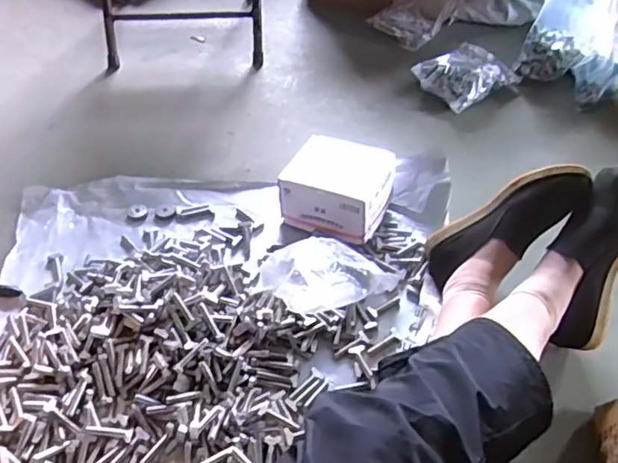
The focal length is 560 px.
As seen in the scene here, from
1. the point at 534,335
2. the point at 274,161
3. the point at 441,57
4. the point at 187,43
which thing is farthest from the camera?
the point at 187,43

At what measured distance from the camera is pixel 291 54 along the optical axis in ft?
4.14

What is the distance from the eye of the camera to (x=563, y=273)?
2.284 ft

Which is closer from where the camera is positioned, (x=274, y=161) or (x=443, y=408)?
(x=443, y=408)

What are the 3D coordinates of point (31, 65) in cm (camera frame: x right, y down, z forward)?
(-60.0, -36.0, 121.5)

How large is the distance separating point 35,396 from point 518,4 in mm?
1294

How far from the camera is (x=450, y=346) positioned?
58.4 cm

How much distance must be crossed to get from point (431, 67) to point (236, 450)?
2.750 feet

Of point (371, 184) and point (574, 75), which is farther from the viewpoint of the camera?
point (574, 75)

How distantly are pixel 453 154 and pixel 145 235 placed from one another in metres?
0.57

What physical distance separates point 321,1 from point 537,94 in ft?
1.91

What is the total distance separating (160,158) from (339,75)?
448 millimetres

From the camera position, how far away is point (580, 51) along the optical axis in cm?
115.7

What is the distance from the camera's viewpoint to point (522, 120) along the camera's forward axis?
1107 mm

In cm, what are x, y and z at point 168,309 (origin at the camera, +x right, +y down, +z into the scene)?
(-18.5, 10.3, 73.8)

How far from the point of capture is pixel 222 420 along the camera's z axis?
66.7 centimetres

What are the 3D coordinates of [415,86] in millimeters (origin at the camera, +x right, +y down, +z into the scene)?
(226, -306, 1190)

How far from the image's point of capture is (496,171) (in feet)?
3.29

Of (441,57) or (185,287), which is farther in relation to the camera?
(441,57)

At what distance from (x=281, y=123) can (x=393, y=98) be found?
0.25 m

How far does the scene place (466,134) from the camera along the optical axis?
1089mm

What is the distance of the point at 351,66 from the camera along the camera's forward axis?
125.1 cm

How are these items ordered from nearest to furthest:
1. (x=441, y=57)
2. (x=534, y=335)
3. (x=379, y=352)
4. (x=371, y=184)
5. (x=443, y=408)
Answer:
(x=443, y=408)
(x=534, y=335)
(x=379, y=352)
(x=371, y=184)
(x=441, y=57)
